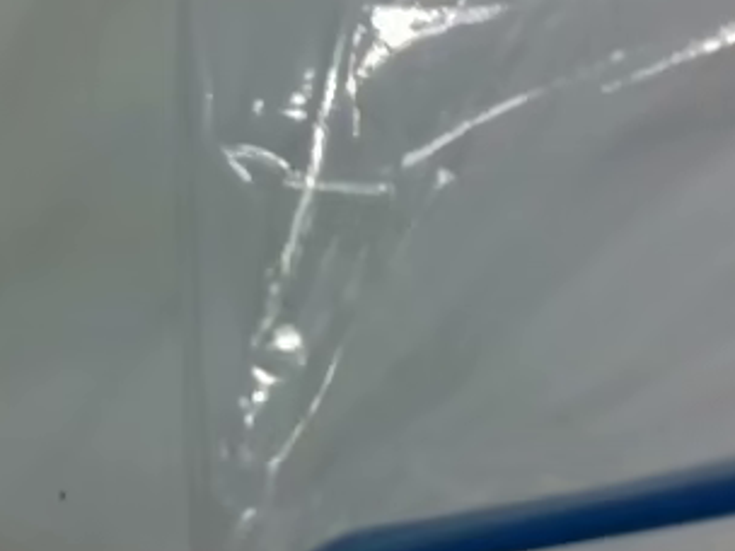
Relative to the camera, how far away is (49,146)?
0.219 m

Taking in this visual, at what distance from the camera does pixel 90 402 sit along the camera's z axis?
0.216 meters

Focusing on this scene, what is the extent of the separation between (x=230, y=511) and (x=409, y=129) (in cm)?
5.9

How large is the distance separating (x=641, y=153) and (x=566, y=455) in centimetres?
4.1

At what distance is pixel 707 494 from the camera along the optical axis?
7.65 inches

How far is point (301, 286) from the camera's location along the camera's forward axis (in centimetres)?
20.4

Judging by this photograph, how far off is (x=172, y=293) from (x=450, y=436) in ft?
0.149

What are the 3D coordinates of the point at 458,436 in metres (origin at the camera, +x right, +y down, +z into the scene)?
(0.012, 0.022, 0.199)

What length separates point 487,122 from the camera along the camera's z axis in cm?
20.0

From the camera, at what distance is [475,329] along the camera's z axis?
199 millimetres

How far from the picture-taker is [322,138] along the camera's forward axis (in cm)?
20.4

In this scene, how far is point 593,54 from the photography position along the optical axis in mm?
201

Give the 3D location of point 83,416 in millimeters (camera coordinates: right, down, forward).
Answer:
(-42, 21, 216)

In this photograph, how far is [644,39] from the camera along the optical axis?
0.204 m

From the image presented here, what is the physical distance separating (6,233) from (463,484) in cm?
7.9

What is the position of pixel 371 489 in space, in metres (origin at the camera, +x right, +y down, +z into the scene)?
(0.001, 0.029, 0.200)

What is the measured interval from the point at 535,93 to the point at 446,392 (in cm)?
4.2

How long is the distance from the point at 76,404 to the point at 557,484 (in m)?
0.072
